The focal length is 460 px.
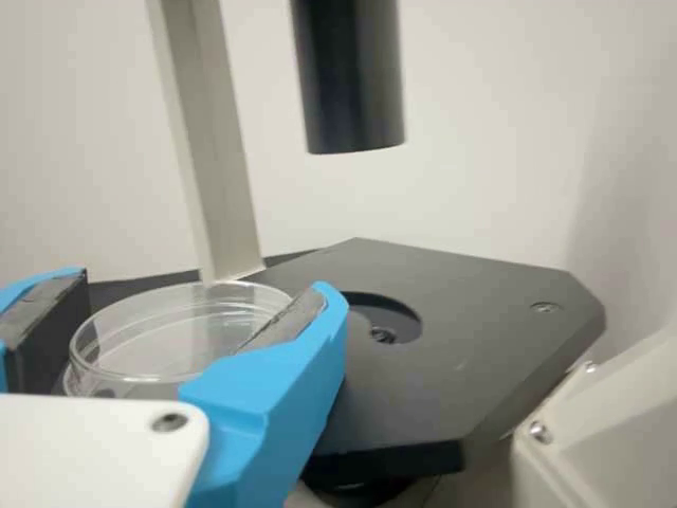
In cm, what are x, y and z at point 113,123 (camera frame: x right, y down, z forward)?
(-36.9, -21.2, 76.2)

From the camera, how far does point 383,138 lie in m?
0.176

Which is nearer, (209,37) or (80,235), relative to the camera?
(209,37)

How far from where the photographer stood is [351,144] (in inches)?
6.89

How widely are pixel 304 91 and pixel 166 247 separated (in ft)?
2.352

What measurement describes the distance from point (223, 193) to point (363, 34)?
0.524ft

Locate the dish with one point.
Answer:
(160,337)

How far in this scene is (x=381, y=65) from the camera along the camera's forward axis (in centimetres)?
17.1

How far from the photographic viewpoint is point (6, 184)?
80.3 centimetres

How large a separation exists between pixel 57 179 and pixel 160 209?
0.176 meters

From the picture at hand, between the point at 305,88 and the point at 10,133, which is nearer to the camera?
the point at 305,88

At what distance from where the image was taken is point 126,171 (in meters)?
0.788

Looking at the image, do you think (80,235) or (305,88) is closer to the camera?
(305,88)

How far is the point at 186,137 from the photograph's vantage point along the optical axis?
0.278 m

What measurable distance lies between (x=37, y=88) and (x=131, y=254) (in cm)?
30.2

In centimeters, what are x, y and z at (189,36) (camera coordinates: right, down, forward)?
(-8.5, -12.3, 26.5)

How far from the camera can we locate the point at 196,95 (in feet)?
0.900

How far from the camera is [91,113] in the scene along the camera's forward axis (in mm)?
758
